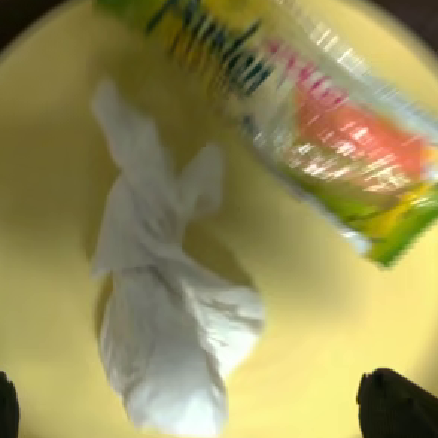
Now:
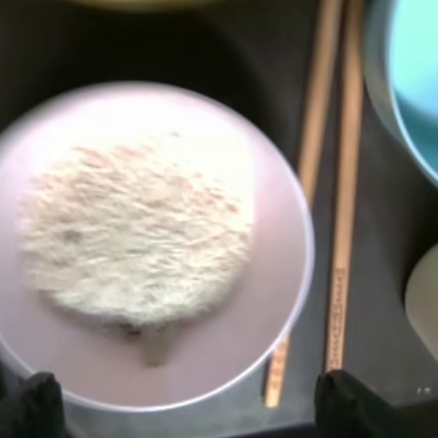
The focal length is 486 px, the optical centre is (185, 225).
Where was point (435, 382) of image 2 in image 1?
out of view
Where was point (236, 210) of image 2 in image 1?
out of view
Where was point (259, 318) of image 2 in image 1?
out of view
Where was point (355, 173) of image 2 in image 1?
out of view
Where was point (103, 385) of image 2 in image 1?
out of view
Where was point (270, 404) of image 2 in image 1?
out of view
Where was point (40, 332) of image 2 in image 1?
out of view
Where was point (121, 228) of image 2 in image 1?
out of view
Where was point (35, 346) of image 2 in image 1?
out of view
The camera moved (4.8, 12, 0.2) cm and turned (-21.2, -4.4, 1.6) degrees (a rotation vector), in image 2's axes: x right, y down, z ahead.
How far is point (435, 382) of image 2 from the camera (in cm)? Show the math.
Match in image 1: out of view, so can't triangulate
Depth by eye ≈ 25.0 cm
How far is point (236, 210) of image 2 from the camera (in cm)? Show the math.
Match in image 1: out of view, so can't triangulate
Depth by eye ≈ 20.3 cm
